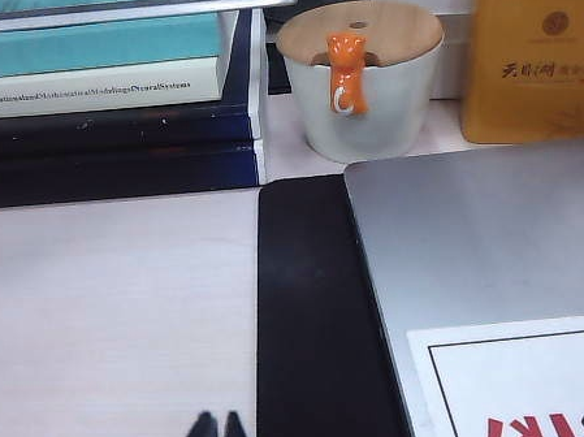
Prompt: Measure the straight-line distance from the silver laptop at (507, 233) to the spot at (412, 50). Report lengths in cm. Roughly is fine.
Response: 13 centimetres

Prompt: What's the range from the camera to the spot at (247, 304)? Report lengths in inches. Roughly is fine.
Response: 12 inches

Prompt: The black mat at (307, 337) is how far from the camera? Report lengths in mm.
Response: 282 millimetres

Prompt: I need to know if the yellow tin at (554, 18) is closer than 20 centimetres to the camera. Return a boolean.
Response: False

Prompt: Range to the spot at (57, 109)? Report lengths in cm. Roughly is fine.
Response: 38 centimetres

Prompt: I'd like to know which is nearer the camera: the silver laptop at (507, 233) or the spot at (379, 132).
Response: The silver laptop at (507, 233)

